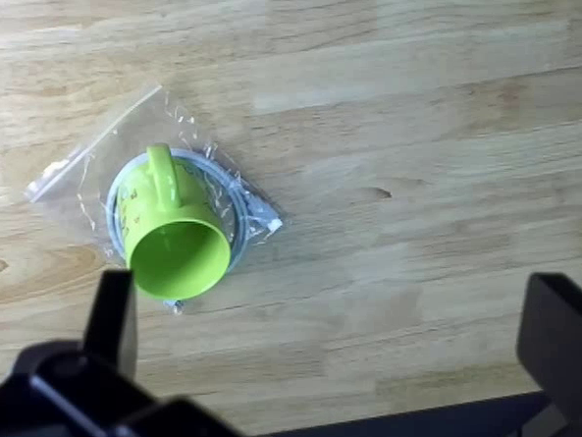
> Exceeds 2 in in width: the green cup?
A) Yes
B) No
A) Yes
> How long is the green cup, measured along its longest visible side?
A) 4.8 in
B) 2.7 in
A) 4.8 in
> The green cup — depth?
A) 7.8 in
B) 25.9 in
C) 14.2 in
B) 25.9 in
